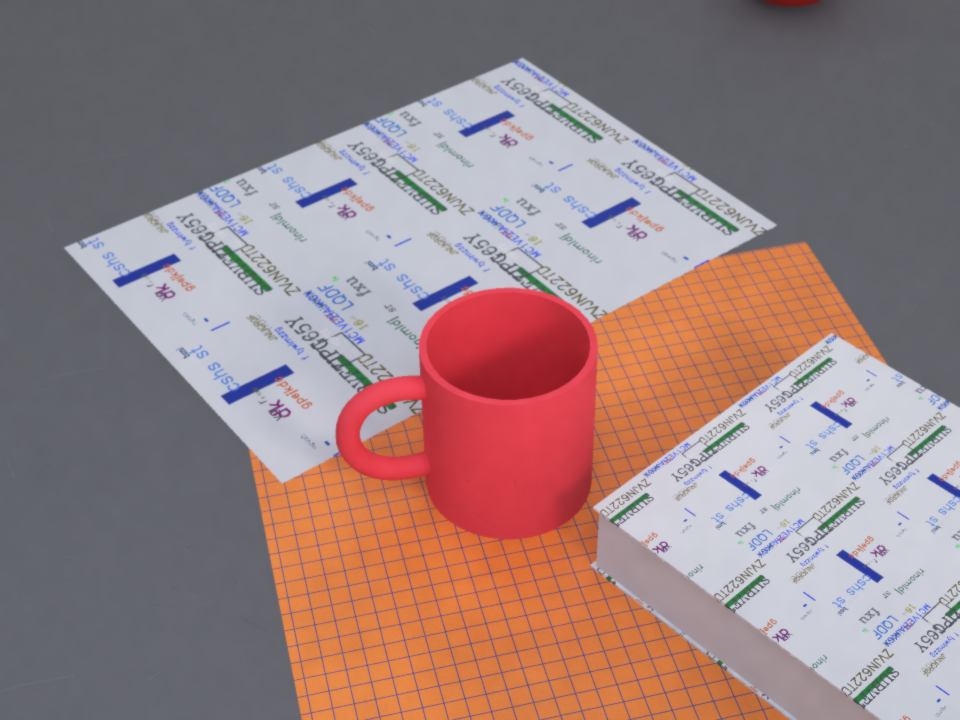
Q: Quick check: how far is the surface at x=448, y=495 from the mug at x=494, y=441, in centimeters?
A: 4.6 cm
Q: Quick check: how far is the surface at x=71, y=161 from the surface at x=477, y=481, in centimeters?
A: 35.6 cm
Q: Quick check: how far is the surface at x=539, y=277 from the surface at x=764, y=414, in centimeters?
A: 16.6 cm
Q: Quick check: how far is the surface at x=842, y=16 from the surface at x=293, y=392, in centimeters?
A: 45.4 cm
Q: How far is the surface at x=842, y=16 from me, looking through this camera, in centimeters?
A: 96.0 cm
